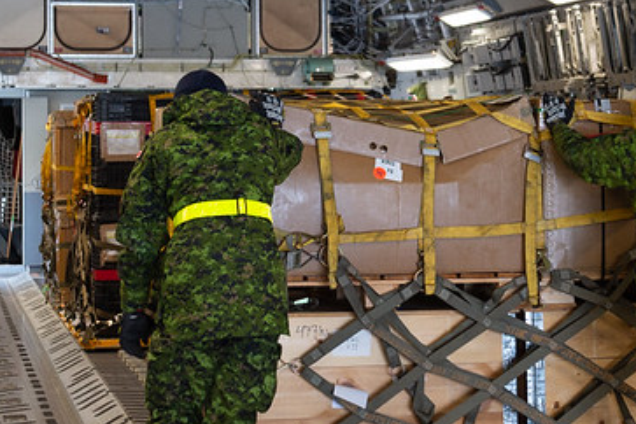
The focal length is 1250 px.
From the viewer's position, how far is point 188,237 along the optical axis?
5058 mm

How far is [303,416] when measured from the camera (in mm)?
5738

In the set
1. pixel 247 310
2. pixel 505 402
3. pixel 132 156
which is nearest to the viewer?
pixel 247 310

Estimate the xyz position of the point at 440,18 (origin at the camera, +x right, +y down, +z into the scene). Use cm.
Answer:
(146, -231, 1472)

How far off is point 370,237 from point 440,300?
2.51 ft

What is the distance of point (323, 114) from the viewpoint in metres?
5.80

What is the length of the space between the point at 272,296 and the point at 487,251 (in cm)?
133

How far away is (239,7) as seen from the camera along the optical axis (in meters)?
16.3

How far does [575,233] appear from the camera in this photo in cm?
604

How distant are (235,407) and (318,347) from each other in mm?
831

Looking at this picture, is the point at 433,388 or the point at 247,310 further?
the point at 433,388

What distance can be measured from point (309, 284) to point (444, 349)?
0.70 m

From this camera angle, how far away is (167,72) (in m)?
16.2

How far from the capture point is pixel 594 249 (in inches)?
238

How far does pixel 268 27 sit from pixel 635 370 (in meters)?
10.8

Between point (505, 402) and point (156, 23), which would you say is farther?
point (156, 23)

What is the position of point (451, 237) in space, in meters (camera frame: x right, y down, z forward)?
(0.63, 0.12, 5.90)

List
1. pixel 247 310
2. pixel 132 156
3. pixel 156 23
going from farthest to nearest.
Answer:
1. pixel 156 23
2. pixel 132 156
3. pixel 247 310

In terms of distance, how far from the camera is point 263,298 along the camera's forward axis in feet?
16.5

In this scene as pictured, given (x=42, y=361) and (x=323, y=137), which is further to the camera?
(x=42, y=361)

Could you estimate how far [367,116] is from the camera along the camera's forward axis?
5899mm

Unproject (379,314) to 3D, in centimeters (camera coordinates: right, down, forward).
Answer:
(28, 47, 574)

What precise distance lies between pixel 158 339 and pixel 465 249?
62.5 inches
